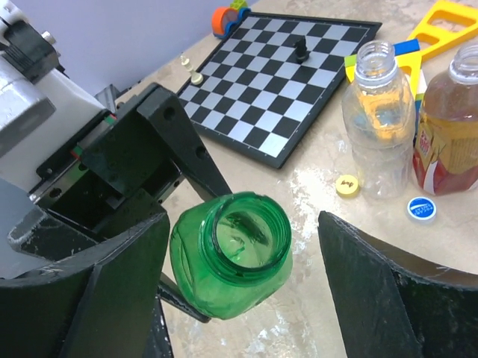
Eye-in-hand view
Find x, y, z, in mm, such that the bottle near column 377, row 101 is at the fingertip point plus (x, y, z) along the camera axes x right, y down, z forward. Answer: (110, -86, 90)
